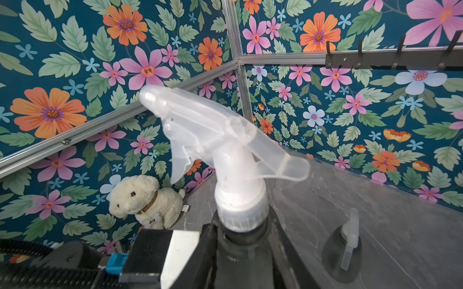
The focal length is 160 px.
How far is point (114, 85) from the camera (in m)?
0.463
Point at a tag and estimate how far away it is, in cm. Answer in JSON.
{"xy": [151, 221], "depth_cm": 54.7}
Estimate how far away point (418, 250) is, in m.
0.411
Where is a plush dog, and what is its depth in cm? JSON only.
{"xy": [147, 200], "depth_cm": 53.4}
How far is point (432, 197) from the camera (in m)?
0.497
